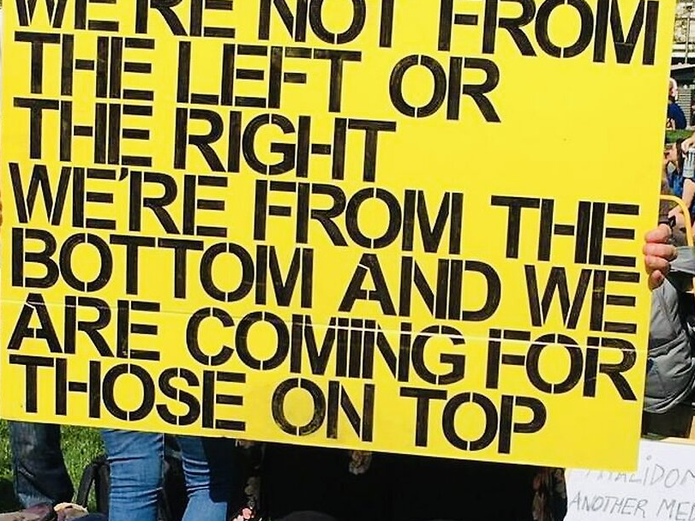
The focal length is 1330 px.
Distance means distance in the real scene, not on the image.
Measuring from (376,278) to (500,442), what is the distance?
419 millimetres

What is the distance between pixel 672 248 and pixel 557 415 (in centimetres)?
41

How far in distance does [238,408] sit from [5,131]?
2.52 feet

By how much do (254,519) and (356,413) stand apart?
0.33 meters

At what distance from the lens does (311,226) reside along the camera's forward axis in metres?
2.74

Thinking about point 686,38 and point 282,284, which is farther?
point 686,38

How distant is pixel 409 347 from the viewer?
2746mm

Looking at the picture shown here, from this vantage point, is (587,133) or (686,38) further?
(686,38)

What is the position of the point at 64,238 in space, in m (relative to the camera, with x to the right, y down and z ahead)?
(-0.60, -0.05, 2.84)

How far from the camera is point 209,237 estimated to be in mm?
2792

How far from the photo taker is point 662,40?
8.64ft

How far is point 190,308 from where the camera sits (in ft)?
9.26

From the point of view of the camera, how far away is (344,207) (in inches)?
108

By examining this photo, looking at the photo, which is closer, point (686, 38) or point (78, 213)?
point (78, 213)

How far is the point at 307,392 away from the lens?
2777mm

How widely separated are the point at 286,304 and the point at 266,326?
6cm

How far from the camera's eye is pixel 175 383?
9.33 ft

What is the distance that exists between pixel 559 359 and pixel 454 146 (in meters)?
0.48

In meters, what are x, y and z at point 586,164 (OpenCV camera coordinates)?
(0.48, -0.19, 2.65)

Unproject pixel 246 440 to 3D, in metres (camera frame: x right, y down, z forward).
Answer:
(-0.21, 0.38, 2.85)

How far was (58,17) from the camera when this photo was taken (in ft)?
9.20
